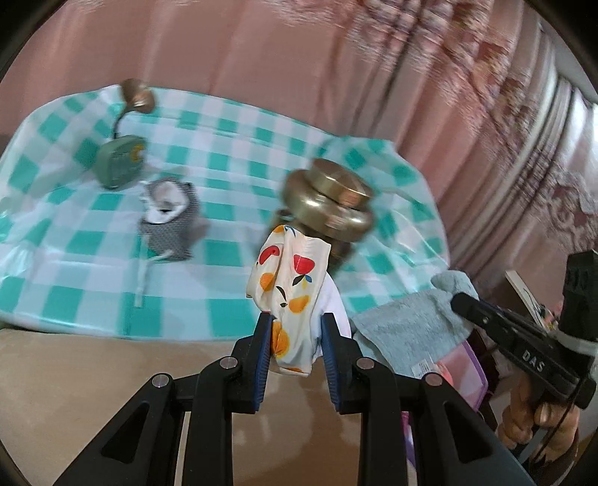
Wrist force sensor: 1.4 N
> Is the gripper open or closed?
Partly open, around a cloth
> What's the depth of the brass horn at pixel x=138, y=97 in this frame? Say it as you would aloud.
Twenty-six centimetres.
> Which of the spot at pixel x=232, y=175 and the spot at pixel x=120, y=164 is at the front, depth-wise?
The spot at pixel x=120, y=164.
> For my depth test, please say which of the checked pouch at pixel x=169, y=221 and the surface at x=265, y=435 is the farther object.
The checked pouch at pixel x=169, y=221.
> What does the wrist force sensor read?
The wrist force sensor reads 1.4 N.
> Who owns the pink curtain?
The photo can't show who owns it, so I can't tell.
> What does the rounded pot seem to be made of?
It seems to be made of a brass-coloured metal.
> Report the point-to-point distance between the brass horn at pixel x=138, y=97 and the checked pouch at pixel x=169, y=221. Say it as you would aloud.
Twenty-six centimetres.
